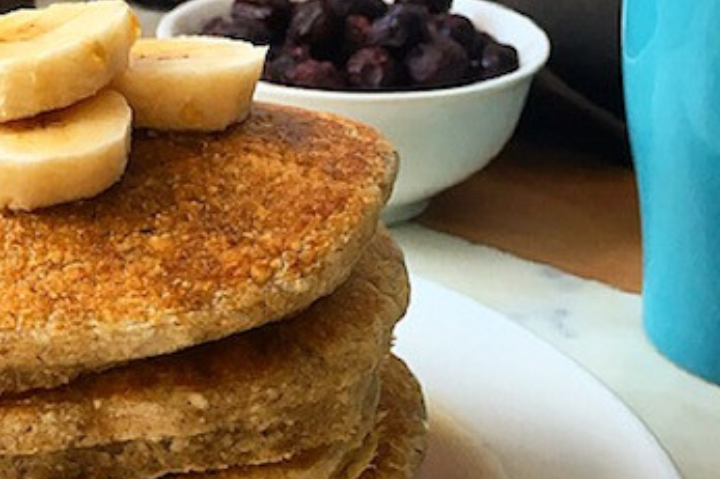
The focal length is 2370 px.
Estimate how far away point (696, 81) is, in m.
0.513
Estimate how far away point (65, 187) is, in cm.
41.2
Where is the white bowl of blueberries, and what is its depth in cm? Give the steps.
Position in the image: (386, 65)
Endpoints: (171, 11), (523, 106)
Apparent size = sqrt((523 - 171)^2 + (106 - 11)^2) = 365 px
Actual size ≈ 9.3 cm
Distance from the camera = focal length * actual size / apparent size = 2370 * 9.3 / 365 = 60.4 cm
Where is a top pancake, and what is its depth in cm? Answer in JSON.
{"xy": [73, 258], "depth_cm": 40.3}
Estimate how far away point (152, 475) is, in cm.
40.2
